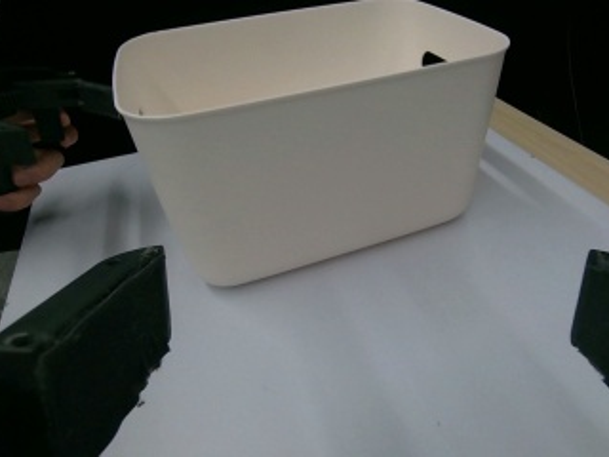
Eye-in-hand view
Q: Can you tell how far pixel x=307, y=164 is from the camera? Use centimetres. Return JSON.
A: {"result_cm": 27}
Q: For this image, determine the depth of pixel x=59, y=179. Use centimetres. Return JSON.
A: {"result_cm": 47}
Q: Which one is more in the foreground, pixel x=442, y=395 or pixel x=122, y=69? Return JSON.
A: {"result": "pixel x=442, y=395"}
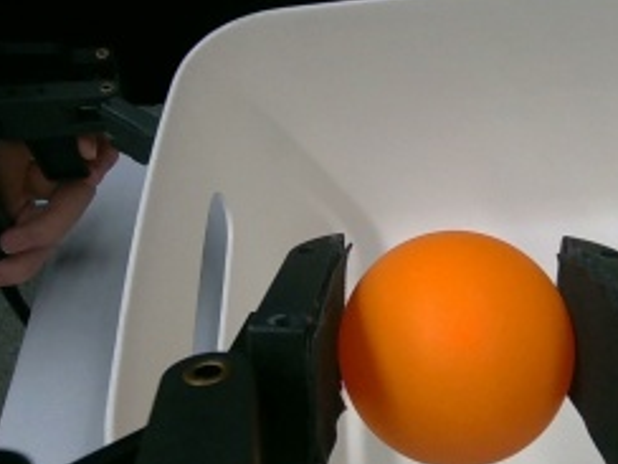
Q: Can you tell how far pixel x=8, y=419 is from the camera? Use centimetres. Return JSON.
A: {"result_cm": 29}
Q: For this image, determine the depth of pixel x=236, y=201. Use centimetres. Return JSON.
A: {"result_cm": 23}
Q: Which one is more in the foreground, pixel x=252, y=72 or pixel x=214, y=292? Return JSON.
A: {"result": "pixel x=252, y=72"}
